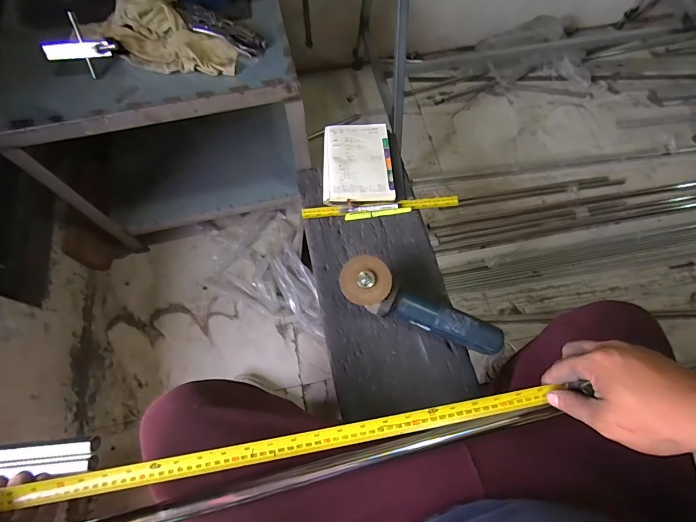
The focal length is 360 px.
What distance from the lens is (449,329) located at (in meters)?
0.62

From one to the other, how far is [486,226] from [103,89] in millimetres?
1090

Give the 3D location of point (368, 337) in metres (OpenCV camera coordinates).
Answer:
(0.039, 0.143, 0.673)

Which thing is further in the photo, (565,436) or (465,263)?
(465,263)

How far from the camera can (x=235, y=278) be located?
1.14m

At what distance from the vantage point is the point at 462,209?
1.23 meters

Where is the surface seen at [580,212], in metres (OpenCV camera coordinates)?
(0.784, -0.164, 1.209)

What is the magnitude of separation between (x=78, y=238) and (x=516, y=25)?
1.73 metres

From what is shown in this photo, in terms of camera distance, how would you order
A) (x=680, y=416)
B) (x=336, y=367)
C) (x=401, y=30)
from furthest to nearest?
(x=401, y=30) > (x=336, y=367) > (x=680, y=416)

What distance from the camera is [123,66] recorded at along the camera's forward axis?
28.34 inches

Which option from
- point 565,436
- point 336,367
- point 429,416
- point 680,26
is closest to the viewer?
point 429,416

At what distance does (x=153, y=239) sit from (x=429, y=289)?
0.93 meters

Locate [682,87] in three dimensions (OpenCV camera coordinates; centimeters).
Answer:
(118.4, -61.3, 126.9)

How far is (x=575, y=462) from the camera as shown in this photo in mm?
432

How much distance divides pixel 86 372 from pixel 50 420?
0.15 metres

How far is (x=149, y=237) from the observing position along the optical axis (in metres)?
1.16

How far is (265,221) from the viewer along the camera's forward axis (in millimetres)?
1206

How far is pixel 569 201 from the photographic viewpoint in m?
1.24

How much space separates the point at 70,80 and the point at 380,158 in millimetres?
640

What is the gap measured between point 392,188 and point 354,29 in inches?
34.71

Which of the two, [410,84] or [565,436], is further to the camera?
[410,84]

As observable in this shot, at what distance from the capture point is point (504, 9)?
1373mm

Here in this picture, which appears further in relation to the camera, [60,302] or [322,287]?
[60,302]
